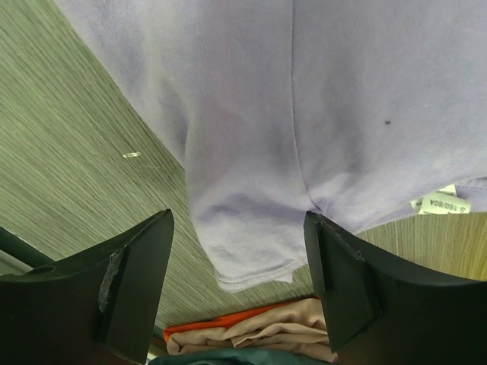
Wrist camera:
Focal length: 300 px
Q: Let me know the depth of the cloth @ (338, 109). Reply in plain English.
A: It's about 136 mm away.
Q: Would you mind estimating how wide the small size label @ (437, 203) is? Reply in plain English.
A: The small size label @ (437, 203): about 12 mm.
